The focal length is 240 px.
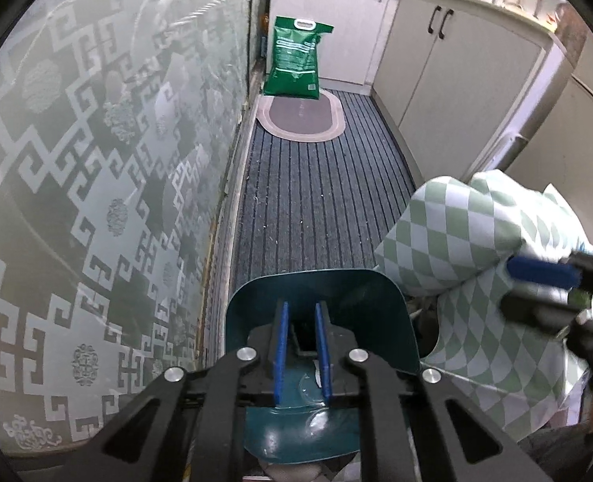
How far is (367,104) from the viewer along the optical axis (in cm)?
109.2

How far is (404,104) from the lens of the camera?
2.639 ft

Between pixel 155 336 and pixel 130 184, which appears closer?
pixel 130 184

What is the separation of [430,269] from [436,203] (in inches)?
3.03

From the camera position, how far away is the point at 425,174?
28.46 inches

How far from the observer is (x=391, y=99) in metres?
0.919

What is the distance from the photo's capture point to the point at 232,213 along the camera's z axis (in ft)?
1.913

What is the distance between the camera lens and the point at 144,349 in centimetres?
17.6

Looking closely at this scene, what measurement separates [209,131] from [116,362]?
374 mm

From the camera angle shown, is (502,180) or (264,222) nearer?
(502,180)

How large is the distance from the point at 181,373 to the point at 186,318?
0.890ft

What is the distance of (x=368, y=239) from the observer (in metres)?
0.667

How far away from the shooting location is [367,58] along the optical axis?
949 mm

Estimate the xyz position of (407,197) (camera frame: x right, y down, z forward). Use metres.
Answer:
(0.389, -0.153, 0.771)

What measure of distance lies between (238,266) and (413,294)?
0.420 metres

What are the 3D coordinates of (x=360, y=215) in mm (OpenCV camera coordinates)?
(192, -79, 706)

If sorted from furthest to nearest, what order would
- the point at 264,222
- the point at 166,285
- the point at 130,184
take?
the point at 264,222
the point at 166,285
the point at 130,184

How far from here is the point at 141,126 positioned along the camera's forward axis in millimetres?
159

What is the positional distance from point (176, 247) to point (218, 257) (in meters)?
0.203

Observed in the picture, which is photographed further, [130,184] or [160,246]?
[160,246]

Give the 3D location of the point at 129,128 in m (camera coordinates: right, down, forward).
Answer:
(-0.133, -0.090, 0.142)

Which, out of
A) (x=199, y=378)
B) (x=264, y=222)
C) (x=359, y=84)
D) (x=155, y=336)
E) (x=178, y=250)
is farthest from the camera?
(x=359, y=84)

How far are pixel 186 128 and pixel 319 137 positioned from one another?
69.9 centimetres
